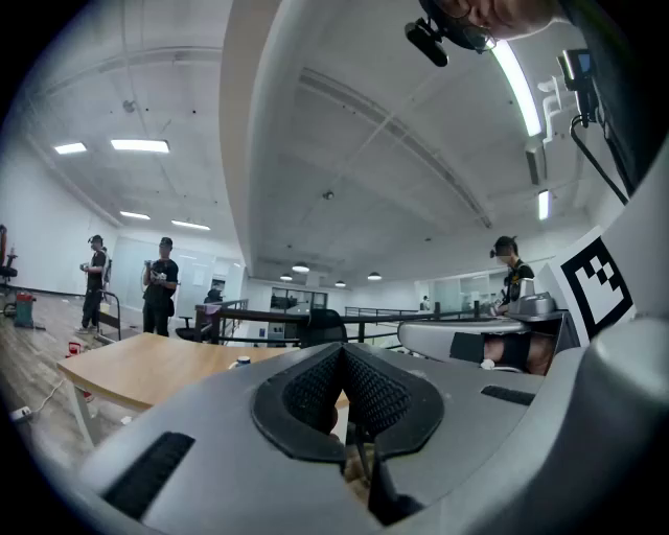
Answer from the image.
Between pixel (425, 152) and pixel (358, 270), the one lying at greater depth is pixel (358, 270).
Relative to the camera, pixel (387, 129) sits at a depth of 1.70 m.
The distance between the lens and pixel (220, 212) is 4.07 m.
The z-distance from the camera to pixel (365, 192) is 3.10 m.
